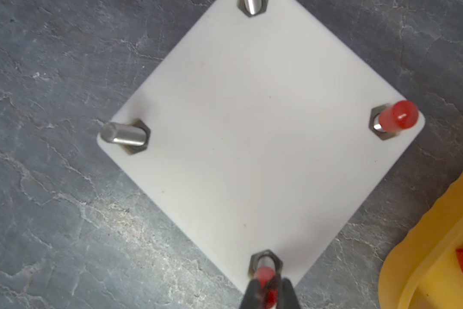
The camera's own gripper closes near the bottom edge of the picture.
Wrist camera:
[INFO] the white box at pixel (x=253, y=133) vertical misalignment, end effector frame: Up: 1.2 inches.
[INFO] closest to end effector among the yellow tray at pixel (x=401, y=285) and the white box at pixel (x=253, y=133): The white box.
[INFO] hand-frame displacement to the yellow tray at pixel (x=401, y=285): Right: 3.1 inches, down: 2.4 inches and forward: 2.1 inches.
